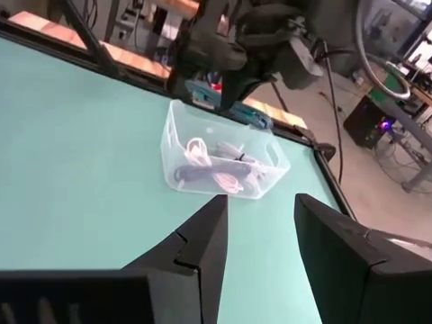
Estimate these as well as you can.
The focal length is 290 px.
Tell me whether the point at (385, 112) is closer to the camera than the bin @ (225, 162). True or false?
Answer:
False
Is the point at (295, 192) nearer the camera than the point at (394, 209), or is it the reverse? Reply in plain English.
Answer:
That's the point at (295, 192).
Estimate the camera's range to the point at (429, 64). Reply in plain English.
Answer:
That's 3.41 m.
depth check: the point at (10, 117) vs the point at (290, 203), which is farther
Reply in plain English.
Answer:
The point at (290, 203) is the more distant one.
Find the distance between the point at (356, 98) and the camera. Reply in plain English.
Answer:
4.52 m.
